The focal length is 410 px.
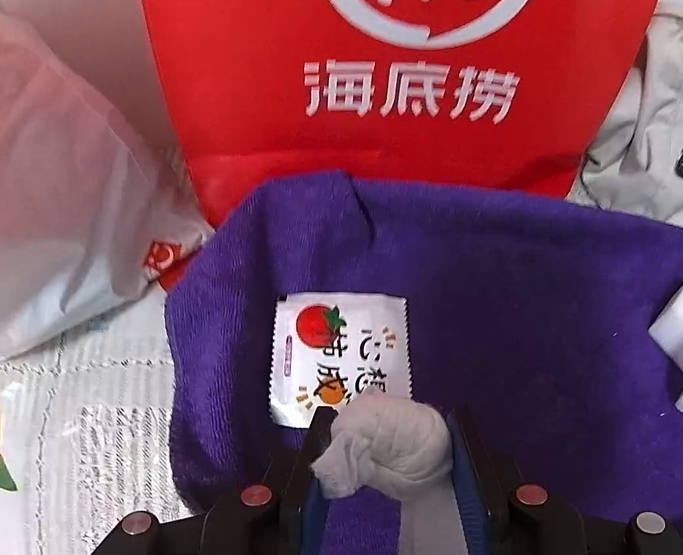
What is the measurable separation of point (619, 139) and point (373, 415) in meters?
0.26

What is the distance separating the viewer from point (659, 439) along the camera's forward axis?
0.507 ft

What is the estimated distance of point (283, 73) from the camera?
0.16m

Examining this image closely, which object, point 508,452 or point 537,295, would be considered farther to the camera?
point 537,295

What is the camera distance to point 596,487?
145 mm

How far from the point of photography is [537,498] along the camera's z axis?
0.06 metres

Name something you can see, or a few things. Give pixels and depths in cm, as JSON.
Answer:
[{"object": "tall red non-woven bag", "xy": [400, 23], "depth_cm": 13.6}, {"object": "purple terry towel", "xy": [530, 321], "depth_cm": 19.7}]

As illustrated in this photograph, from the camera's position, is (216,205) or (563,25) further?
(216,205)

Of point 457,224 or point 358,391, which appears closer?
point 358,391

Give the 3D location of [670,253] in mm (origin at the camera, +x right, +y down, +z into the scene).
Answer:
(221, -22, 207)

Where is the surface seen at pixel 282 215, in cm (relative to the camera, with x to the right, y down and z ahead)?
(-2.9, -3.0, 19.5)

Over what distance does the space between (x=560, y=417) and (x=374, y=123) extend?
168 mm

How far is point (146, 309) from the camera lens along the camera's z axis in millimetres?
202

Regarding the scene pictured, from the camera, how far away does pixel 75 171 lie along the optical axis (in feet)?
0.49

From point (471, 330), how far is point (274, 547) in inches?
6.09

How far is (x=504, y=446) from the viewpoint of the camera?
16.0cm

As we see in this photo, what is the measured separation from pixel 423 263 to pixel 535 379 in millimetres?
85

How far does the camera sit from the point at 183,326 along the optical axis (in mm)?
158
